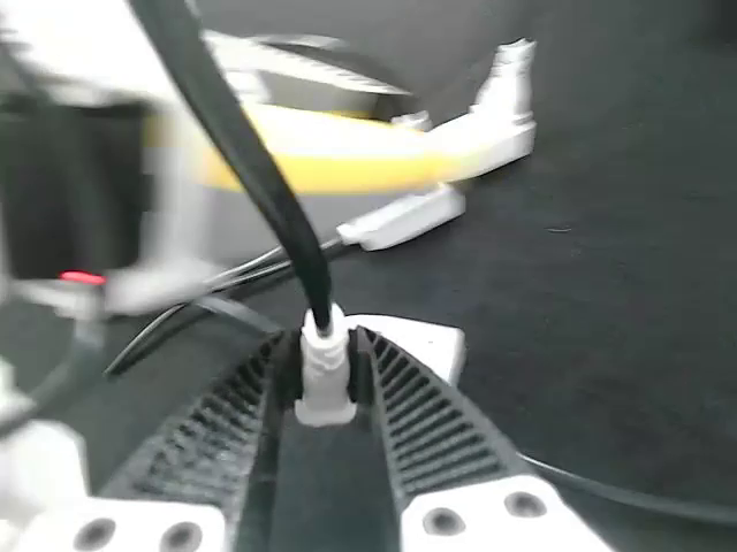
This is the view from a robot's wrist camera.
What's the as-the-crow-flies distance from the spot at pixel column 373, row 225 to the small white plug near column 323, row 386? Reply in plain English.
A string stretched from the spot at pixel column 373, row 225 to the small white plug near column 323, row 386 would measure 135 mm.
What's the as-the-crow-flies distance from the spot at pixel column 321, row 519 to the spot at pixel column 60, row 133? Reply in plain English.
A string stretched from the spot at pixel column 321, row 519 to the spot at pixel column 60, row 133 would measure 153 mm.
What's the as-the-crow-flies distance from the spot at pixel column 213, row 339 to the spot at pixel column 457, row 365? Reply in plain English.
A string stretched from the spot at pixel column 213, row 339 to the spot at pixel column 457, row 365 would measure 112 mm.
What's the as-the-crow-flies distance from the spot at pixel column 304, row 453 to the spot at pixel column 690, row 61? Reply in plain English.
A string stretched from the spot at pixel column 304, row 453 to the spot at pixel column 690, row 61 would measure 302 mm.
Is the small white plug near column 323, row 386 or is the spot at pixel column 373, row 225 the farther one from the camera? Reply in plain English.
Comparing the spot at pixel column 373, row 225 and the small white plug near column 323, row 386, the more distant object is the spot at pixel column 373, row 225.
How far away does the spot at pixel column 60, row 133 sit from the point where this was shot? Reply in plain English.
From the lens, the spot at pixel column 60, row 133 is about 70 mm away.
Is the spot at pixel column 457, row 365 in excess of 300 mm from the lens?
no
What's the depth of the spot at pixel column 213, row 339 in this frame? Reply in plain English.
The distance between the lens and the spot at pixel column 213, row 339 is 237 mm.
